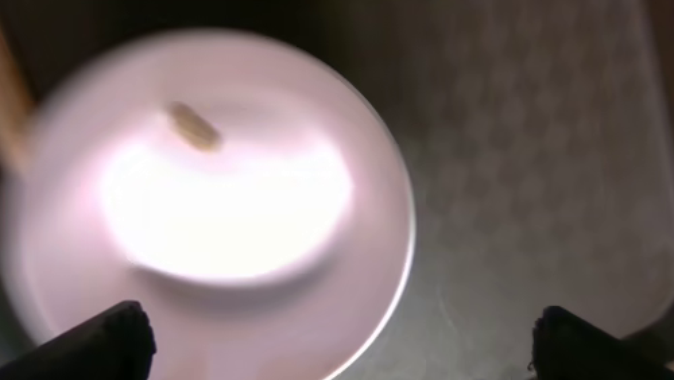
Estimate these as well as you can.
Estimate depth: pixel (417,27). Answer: 18.3 cm
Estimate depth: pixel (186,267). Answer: 18.1 cm
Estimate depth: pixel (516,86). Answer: 19.4 cm
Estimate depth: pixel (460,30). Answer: 18.6 cm
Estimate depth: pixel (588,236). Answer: 21.3 cm
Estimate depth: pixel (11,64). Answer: 15.9 cm
